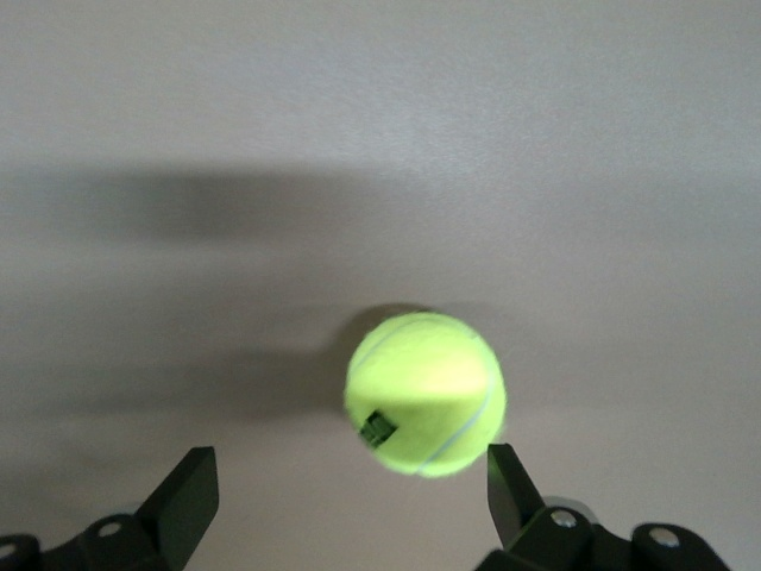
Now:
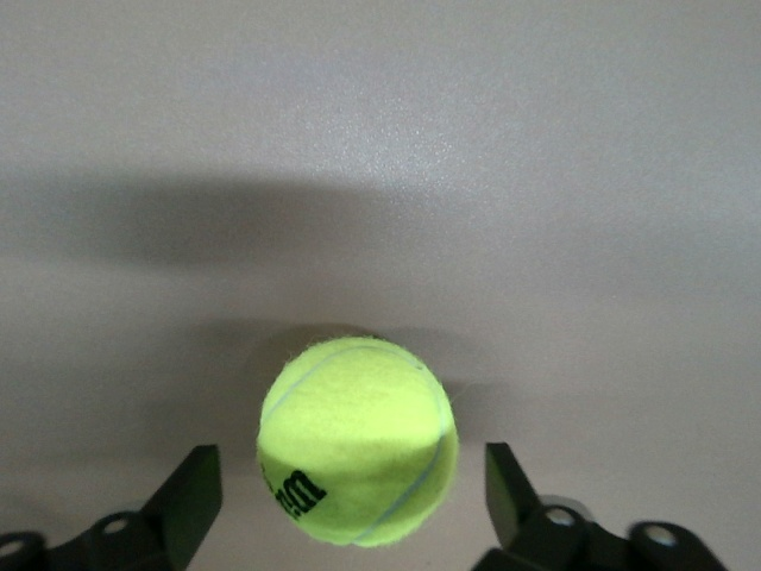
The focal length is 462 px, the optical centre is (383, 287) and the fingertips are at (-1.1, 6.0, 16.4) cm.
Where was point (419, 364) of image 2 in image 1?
[472, 333]
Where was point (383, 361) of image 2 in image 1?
[443, 330]
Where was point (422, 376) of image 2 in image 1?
[475, 342]
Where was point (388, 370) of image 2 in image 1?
[446, 336]
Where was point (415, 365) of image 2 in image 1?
[469, 334]
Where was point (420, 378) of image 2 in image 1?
[473, 344]
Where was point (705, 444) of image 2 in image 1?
[713, 384]
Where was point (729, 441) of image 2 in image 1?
[734, 381]
